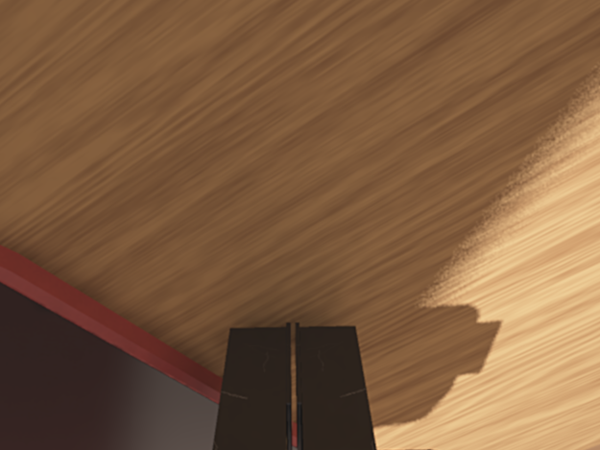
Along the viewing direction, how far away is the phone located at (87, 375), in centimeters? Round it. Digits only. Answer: 11
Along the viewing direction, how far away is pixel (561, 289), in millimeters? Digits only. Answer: 130
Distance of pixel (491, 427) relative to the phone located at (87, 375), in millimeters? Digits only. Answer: 143
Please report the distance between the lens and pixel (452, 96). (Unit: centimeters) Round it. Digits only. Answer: 9
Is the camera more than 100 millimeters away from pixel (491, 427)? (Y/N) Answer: Y
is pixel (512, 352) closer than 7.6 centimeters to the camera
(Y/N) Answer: N
